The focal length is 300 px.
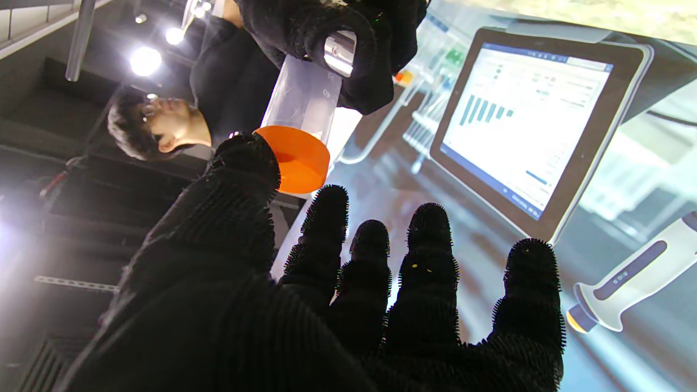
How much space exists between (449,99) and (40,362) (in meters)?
2.257

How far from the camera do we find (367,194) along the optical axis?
0.988 m

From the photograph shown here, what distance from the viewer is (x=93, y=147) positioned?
9.243 ft

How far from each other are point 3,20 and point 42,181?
6.242ft

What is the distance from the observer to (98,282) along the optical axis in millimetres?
1991

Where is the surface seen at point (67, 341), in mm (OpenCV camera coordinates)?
(-1548, 800, 1621)

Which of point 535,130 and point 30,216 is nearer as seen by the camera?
point 535,130

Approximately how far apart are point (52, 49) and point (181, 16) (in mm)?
1573

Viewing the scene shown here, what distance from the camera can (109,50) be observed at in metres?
3.659

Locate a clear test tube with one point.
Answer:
[303,102]

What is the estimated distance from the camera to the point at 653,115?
491 mm

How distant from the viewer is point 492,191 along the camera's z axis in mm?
669

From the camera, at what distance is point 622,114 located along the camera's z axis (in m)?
0.526

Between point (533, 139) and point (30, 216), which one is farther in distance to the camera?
point (30, 216)

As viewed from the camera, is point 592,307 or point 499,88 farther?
point 499,88

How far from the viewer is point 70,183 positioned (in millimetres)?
2536

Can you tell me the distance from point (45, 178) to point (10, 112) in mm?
1299

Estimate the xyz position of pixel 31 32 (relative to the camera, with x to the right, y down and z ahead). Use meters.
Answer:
(-3.383, -1.737, 3.098)
